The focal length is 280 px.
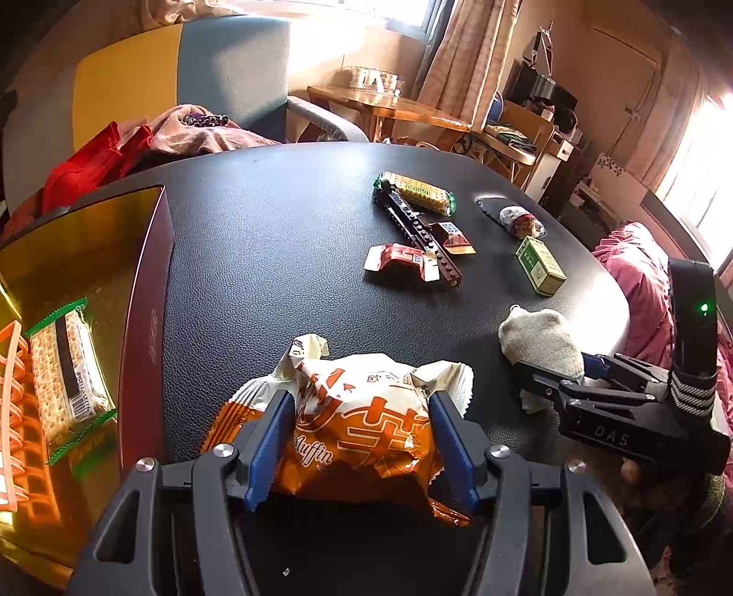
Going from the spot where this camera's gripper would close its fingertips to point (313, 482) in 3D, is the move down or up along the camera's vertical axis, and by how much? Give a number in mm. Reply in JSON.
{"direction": "down", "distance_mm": 28}

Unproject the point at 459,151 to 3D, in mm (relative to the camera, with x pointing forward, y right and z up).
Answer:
(1418, 607, 1035)

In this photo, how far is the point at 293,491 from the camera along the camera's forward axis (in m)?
0.096

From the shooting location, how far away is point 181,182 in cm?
28.2

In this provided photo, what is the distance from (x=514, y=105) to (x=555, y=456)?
2.242m

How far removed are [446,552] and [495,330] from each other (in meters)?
0.177

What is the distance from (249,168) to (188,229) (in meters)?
0.154

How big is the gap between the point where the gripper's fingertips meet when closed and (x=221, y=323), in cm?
10.9

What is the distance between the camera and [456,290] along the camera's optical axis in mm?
243

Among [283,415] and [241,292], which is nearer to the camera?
[283,415]

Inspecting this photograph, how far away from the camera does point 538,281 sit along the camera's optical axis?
0.884 ft

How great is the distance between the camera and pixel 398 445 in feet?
0.315

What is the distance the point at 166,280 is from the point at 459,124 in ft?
3.804

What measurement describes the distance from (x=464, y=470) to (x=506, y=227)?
0.384m

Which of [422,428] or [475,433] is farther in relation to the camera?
[422,428]

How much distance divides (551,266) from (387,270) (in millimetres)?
194

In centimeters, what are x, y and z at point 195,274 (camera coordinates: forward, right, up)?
(19.6, -13.2, 3.7)

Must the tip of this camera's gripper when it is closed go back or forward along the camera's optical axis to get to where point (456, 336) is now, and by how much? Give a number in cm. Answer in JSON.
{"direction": "forward", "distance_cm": 7.9}

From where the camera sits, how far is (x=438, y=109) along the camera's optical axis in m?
1.179

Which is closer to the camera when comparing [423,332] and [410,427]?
[410,427]

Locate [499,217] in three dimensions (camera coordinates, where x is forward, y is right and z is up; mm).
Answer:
(382, 217, 160)

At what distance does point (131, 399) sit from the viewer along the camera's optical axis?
0.087 meters

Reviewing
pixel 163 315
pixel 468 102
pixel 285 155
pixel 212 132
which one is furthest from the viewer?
pixel 468 102

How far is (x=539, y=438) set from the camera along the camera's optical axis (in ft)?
0.545

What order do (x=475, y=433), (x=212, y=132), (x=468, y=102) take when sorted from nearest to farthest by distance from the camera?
1. (x=475, y=433)
2. (x=212, y=132)
3. (x=468, y=102)

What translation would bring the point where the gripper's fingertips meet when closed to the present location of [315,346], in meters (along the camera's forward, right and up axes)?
(0.008, -0.022, 0.022)

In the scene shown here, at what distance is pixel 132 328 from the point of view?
101 mm
